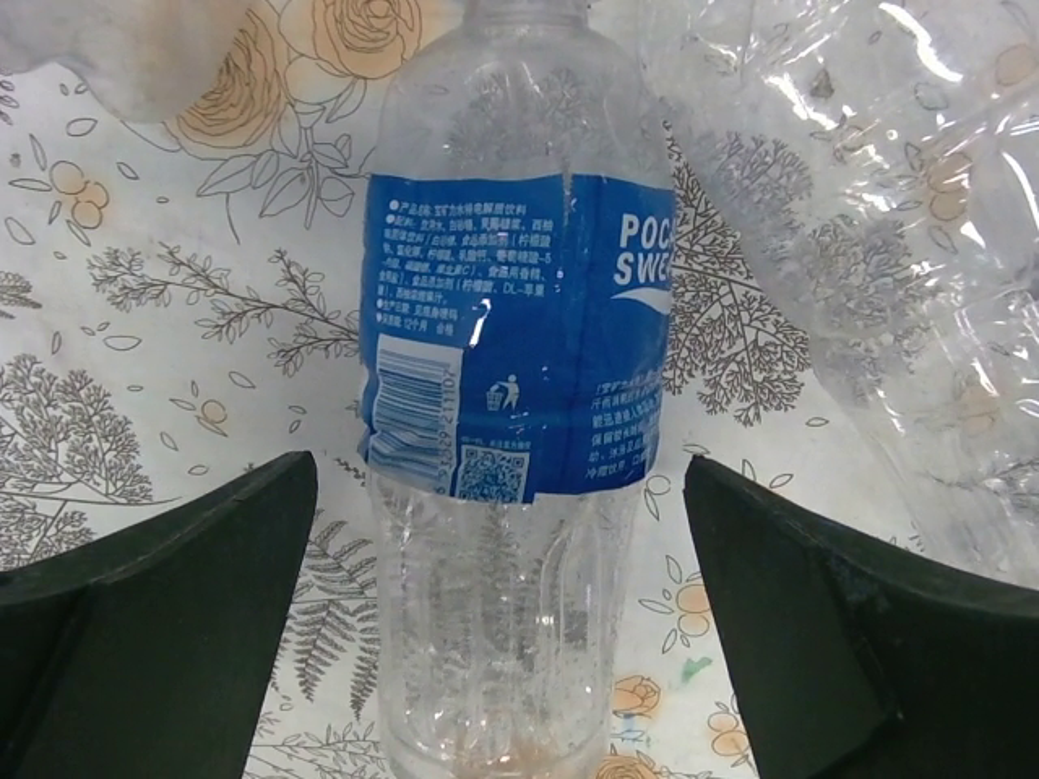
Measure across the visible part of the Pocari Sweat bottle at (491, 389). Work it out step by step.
Actual span ≈ 6.3 cm
Endpoints: (367, 384), (660, 396)
Apparent span = √((660 − 367)² + (396 − 384)²) = 293 px
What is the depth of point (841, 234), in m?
0.15
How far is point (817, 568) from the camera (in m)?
0.09
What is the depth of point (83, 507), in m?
0.20
